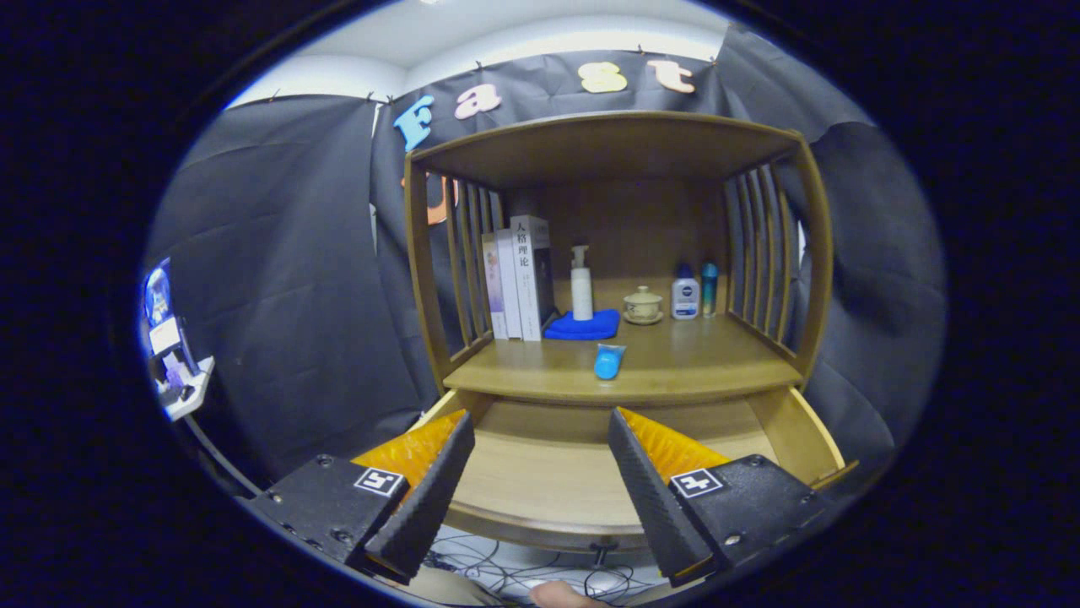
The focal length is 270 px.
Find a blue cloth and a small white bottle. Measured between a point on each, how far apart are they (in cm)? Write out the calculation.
Blue cloth: pixel (597, 328), depth ~ 52.1 cm
Small white bottle: pixel (684, 288), depth ~ 53.3 cm
Difference in the image plane ~ 21.9 cm
Depth difference = 53.3 - 52.1 = 1.2 cm
Total distance = sqrt(difference in the image plane**2 + depth difference**2) = sqrt(21.9**2 + 1.2**2) = 21.9 cm
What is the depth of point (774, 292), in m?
0.35
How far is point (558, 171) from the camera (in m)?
0.46
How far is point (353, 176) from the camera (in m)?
0.84
